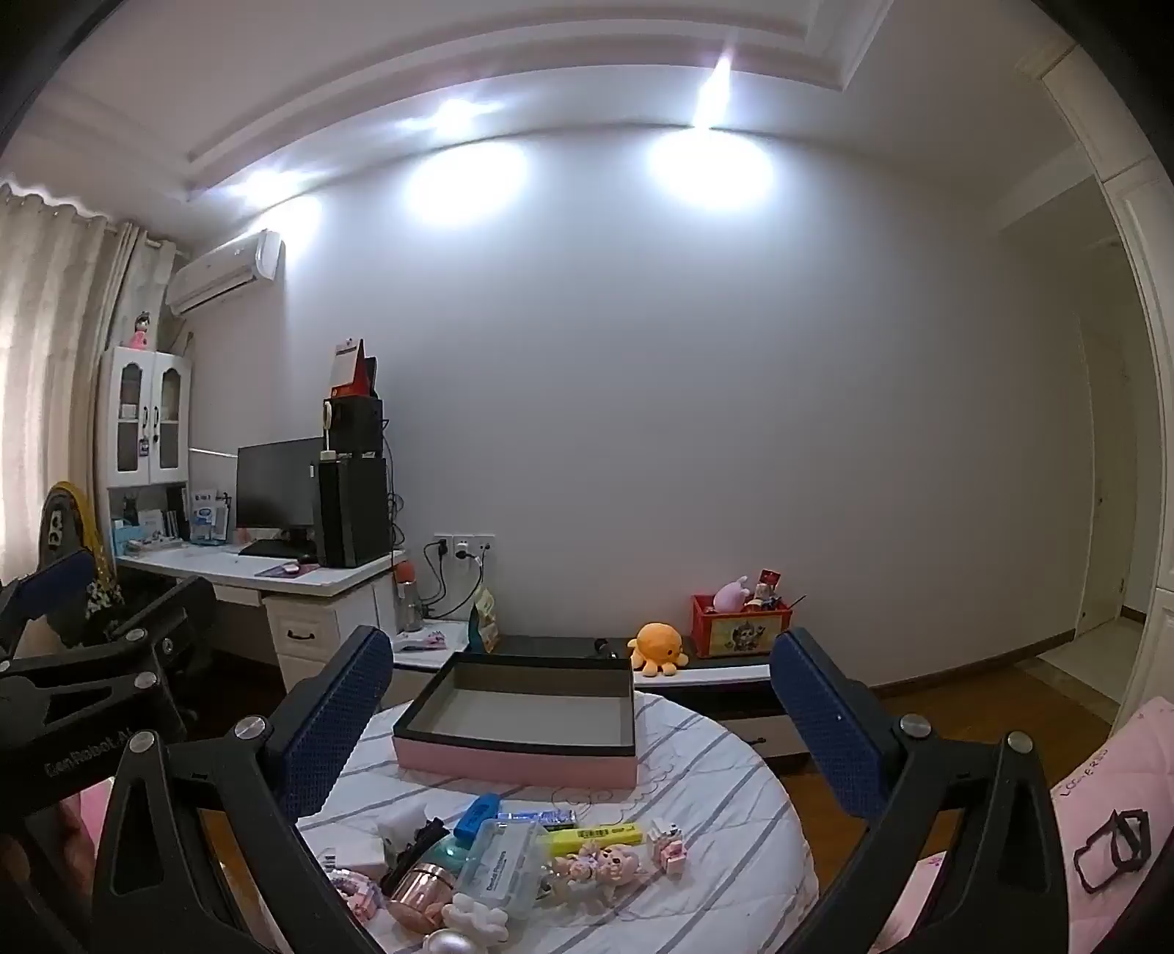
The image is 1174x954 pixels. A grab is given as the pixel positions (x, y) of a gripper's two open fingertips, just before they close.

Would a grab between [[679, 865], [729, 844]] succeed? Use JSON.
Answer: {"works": false, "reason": "finger_hits_object"}

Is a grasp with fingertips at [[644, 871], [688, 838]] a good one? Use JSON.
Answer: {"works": true}

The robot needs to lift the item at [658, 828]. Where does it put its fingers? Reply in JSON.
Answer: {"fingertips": [[638, 858], [691, 849]]}

